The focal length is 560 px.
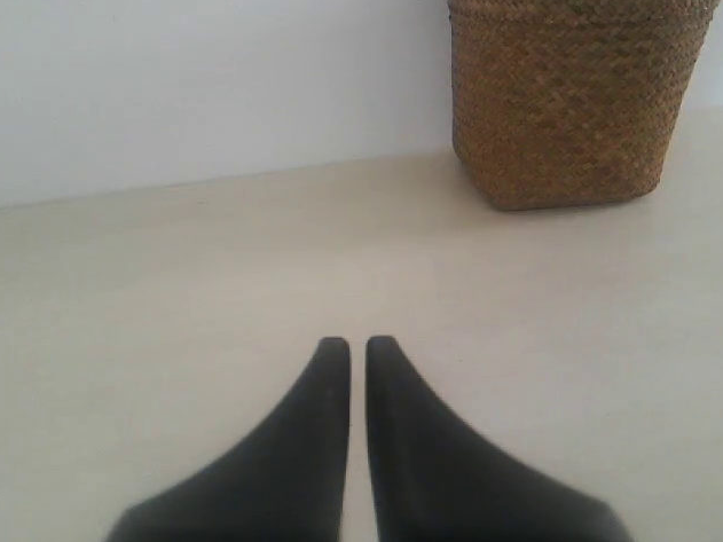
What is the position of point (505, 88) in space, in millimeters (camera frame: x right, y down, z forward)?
(126, -159, 488)

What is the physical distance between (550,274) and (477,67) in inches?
7.67

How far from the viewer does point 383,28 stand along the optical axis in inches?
23.78

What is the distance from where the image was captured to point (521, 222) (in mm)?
541

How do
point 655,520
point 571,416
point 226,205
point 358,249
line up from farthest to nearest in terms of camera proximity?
point 226,205 → point 358,249 → point 571,416 → point 655,520

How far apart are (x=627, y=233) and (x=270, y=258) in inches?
12.76

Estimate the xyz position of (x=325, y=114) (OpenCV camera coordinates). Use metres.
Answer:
(-0.041, -0.183, 0.651)

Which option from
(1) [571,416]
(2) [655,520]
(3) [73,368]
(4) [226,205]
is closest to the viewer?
(2) [655,520]

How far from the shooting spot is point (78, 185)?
65.9 cm

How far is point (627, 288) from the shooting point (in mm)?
446

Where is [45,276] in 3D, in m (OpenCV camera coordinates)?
(-0.292, 0.005, 0.525)

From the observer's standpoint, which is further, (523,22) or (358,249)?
(358,249)

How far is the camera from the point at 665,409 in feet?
1.138

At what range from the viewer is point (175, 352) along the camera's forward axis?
42.4 centimetres

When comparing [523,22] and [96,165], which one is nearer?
[523,22]

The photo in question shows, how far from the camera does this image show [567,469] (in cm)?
31.9

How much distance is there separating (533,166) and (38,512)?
0.459 m

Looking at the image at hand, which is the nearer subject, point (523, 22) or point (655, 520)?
point (655, 520)

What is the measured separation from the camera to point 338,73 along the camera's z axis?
62.5 centimetres

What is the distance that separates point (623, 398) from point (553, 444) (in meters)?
0.060

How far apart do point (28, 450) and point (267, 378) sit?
15.1 cm

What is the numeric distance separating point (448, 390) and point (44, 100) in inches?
20.49

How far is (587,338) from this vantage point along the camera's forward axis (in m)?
0.403
